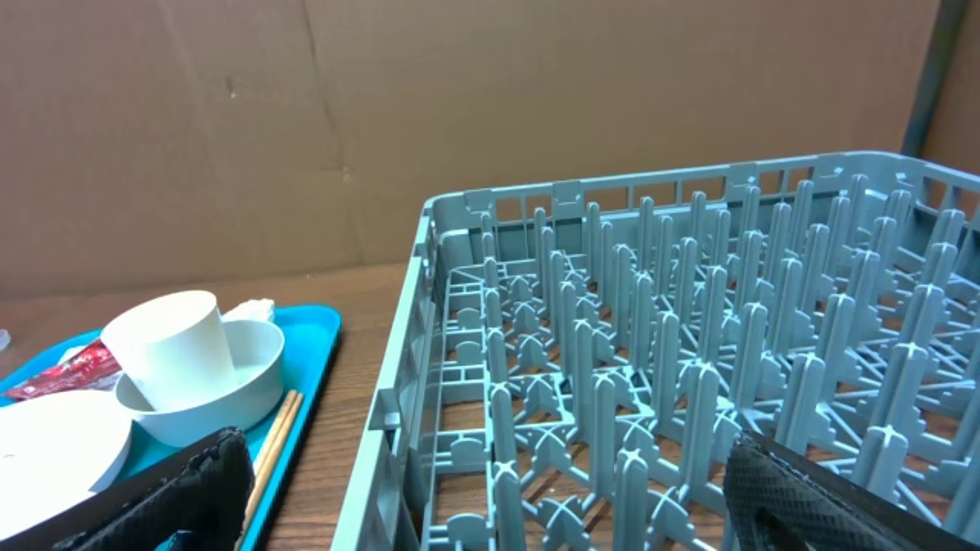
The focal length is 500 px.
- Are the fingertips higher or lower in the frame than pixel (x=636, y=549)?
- Higher
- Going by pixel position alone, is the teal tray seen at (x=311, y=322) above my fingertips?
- Yes
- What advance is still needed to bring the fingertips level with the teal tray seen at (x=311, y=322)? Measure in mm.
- About 365 mm
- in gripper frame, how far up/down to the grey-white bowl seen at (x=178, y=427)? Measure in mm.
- 167 mm down
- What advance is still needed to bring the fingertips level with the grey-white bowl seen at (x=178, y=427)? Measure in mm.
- About 192 mm
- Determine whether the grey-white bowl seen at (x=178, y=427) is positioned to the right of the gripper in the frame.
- No
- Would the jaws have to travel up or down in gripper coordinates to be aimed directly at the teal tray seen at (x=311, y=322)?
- Down
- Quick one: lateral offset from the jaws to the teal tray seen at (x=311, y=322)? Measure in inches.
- 7 in to the left
